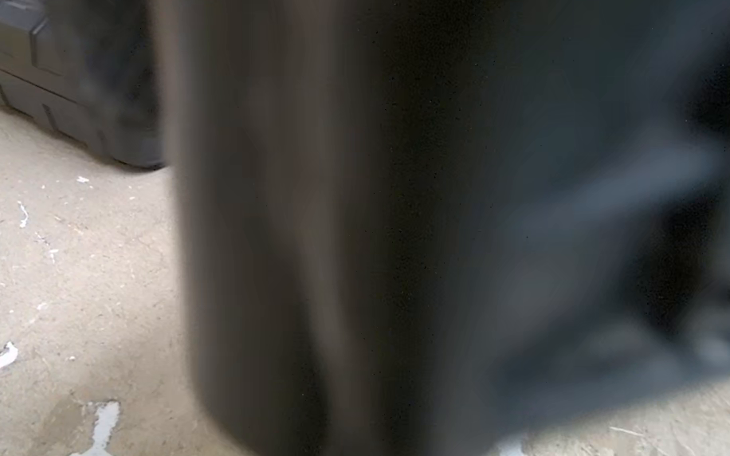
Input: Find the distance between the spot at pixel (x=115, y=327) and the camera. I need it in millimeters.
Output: 229
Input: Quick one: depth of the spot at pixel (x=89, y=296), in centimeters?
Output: 24.5
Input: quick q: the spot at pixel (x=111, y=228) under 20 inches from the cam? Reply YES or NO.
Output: YES.
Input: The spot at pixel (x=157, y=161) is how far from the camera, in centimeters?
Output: 35.4
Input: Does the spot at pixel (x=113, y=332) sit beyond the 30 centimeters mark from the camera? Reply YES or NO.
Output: NO.
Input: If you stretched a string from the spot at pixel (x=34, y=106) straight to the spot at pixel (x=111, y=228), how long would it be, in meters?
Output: 0.148
